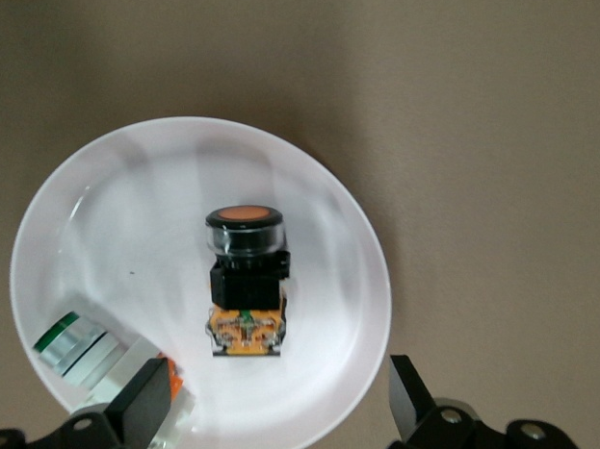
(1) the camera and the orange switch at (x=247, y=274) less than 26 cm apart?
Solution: Yes
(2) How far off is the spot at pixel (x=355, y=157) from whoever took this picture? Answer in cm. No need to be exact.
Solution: 18
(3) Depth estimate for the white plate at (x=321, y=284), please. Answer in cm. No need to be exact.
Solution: 19
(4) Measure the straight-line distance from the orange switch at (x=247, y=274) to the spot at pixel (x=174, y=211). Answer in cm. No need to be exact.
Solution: 5
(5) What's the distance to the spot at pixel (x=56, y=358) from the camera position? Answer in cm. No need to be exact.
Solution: 18
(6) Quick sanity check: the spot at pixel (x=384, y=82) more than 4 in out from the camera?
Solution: Yes
